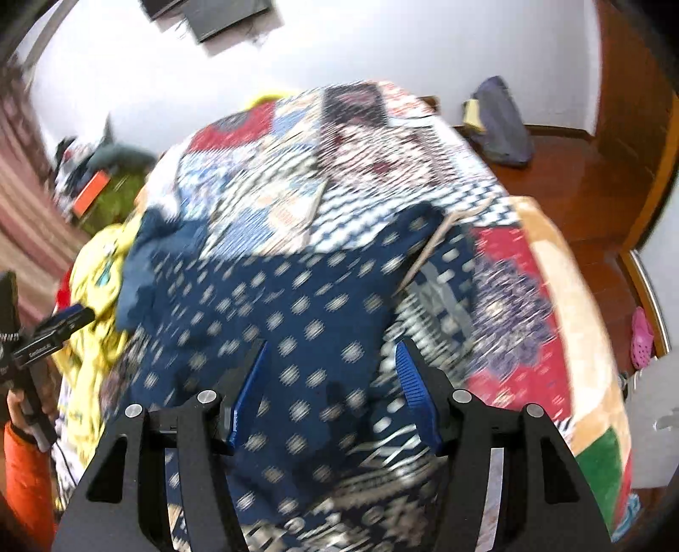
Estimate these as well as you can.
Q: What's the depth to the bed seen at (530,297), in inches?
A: 7.1 in.
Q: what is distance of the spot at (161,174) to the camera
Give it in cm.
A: 51.2 cm.
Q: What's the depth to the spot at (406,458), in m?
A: 0.138 m.
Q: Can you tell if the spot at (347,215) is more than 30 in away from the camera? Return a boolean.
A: False
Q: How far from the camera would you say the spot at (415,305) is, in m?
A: 0.207 m.
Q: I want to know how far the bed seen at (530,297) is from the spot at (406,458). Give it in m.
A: 0.166 m.
